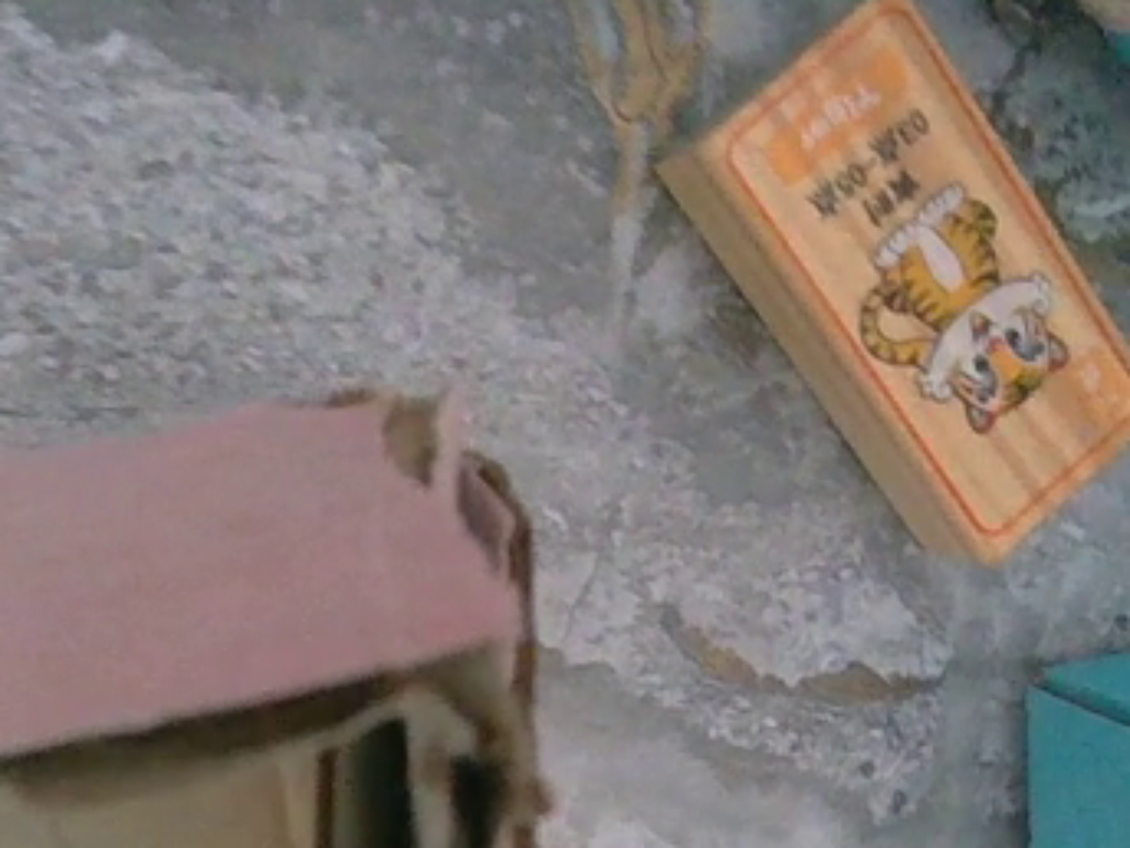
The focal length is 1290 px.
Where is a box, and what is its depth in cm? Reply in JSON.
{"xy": [862, 198], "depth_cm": 13.9}
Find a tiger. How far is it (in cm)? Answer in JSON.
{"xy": [977, 346], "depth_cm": 14.4}
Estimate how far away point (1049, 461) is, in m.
0.148
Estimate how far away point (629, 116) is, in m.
0.147
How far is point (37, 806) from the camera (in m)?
0.144
